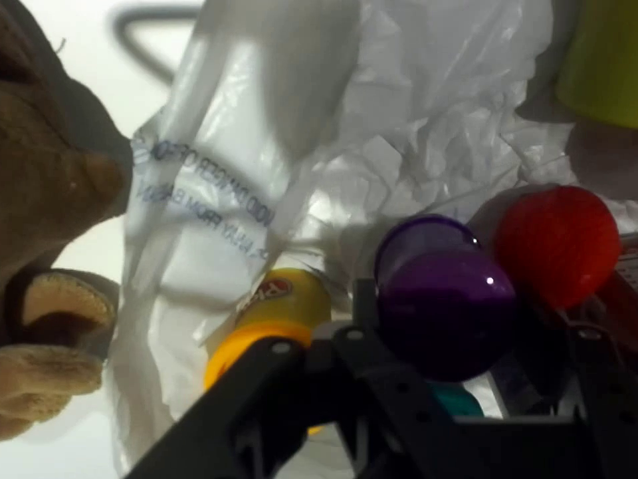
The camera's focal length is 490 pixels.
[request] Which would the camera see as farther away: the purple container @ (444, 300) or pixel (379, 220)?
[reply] pixel (379, 220)
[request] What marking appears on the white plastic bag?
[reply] Printed lettering in a bluish-grey colour
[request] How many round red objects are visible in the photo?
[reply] There is one round red object visible.
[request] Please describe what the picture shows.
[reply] The picture shows a black gripper near a purple container, with a yellow Play-Doh tub, a round red object and other items on a crumpled white plastic bag, and part of a brown plush-like object at the left.
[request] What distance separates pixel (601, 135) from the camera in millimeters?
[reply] 177
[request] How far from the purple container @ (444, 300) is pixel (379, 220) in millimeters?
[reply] 62
